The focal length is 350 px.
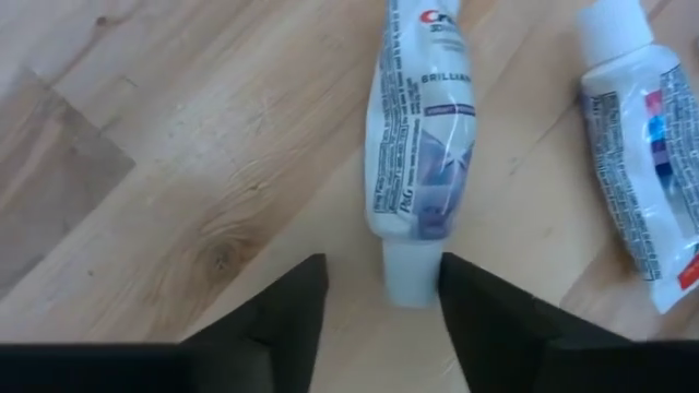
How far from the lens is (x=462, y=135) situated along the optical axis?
0.090 meters

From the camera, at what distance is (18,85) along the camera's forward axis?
9.5 cm

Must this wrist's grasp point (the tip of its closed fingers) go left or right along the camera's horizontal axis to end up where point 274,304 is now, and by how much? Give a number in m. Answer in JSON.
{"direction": "left", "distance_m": 0.025}

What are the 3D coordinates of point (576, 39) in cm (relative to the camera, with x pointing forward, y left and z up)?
(12.0, -7.7, 5.5)

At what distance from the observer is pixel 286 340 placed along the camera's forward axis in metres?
0.063

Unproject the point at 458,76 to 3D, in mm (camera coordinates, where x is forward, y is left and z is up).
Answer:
(90, -27, 32)

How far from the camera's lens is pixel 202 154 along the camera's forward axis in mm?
102

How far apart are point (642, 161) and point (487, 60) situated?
0.058m

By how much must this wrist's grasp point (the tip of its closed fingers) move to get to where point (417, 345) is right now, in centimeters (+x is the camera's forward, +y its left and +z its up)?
(0.3, -1.1, -2.7)

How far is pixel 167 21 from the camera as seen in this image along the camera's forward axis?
10.1 centimetres

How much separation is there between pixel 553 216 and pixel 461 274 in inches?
2.11

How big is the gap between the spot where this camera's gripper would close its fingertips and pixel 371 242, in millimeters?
7

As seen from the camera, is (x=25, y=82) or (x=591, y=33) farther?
(x=591, y=33)

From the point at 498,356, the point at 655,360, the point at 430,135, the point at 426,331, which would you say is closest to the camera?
the point at 655,360

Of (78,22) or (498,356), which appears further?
(78,22)

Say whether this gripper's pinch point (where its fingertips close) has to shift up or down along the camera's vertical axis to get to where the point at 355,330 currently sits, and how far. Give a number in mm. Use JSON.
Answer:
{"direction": "down", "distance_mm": 21}

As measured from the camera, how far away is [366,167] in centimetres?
10.2

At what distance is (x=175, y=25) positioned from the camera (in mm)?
101

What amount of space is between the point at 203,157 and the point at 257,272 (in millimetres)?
37

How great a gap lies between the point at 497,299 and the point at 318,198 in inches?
2.26

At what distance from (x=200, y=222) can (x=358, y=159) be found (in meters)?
0.050

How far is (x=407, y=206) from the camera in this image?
9.3 centimetres

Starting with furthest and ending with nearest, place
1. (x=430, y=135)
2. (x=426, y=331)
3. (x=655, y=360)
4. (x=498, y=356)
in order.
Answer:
(x=426, y=331) > (x=430, y=135) > (x=498, y=356) > (x=655, y=360)

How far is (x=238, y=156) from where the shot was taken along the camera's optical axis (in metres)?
0.104

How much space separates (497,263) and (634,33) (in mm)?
83

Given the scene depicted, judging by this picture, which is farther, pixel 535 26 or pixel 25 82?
pixel 535 26

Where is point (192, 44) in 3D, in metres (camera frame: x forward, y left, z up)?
(0.102, 0.046, 0.045)
